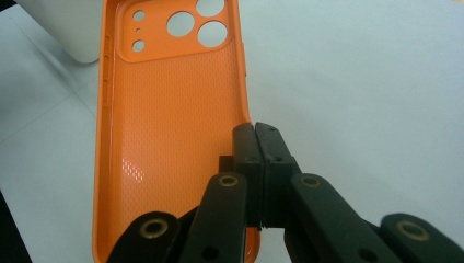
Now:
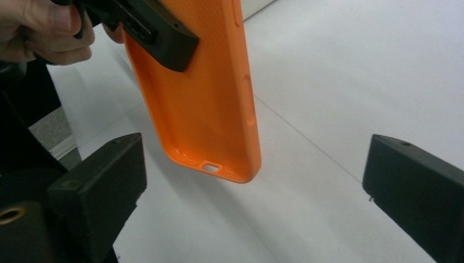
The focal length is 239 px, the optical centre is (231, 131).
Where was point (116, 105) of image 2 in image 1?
[33, 102]
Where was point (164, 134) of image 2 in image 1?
moved
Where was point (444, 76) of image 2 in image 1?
[353, 66]
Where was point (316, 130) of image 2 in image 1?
hidden
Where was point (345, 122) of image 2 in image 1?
[270, 110]
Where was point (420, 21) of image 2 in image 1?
[336, 15]
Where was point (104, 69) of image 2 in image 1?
[17, 61]
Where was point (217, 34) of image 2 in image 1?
moved
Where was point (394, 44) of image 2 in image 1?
[314, 36]
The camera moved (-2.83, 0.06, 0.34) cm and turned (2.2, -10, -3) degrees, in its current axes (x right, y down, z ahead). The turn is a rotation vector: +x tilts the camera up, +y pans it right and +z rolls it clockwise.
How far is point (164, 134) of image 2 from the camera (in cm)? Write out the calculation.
Same point in image 1: it moved, so can't triangulate
Estimated depth: about 17.7 cm
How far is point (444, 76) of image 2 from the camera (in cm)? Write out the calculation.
Same point in image 1: (353, 66)
Lens distortion: small
Without the rotation = (353, 66) rotated by (-2.2, 10, 3) degrees = (413, 77)
Parallax in x = 413 - 444 = -31 px
Pixels from centre = 413 - 231 = 182 px
Depth = (focal length * move right - pixels from centre * move ahead) / parallax = (239 * (-2.83) - 182 * 0.34) / (-31) = (-676.37 - 61.88) / (-31) = -738.25 / (-31) = 23.8 cm
